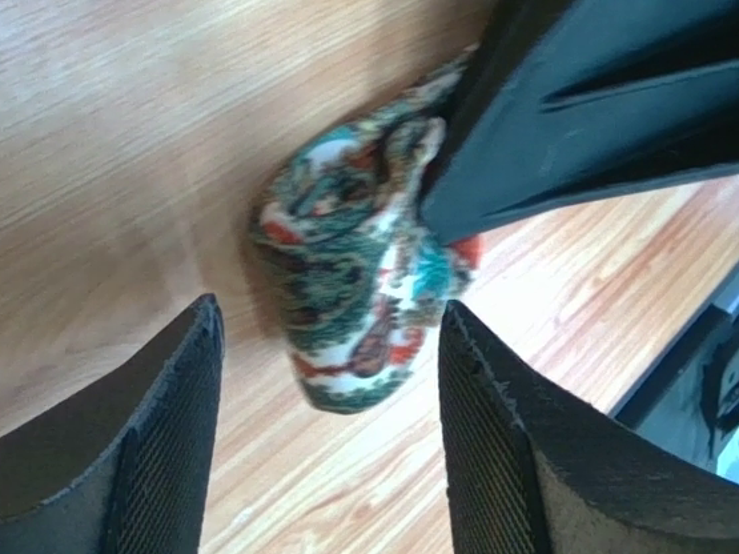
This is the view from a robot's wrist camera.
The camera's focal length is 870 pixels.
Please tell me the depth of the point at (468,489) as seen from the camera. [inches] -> Roughly 4 in from the viewpoint.
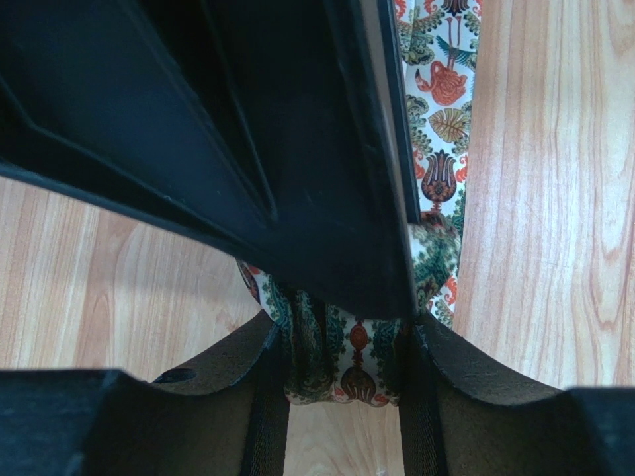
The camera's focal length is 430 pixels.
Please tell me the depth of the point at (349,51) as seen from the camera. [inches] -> Roughly 2 in from the viewpoint.
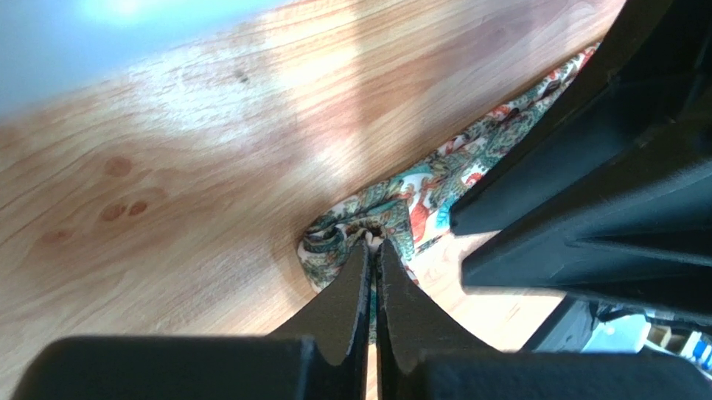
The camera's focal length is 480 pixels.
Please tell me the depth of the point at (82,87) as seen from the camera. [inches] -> Roughly 4 in from the viewpoint.
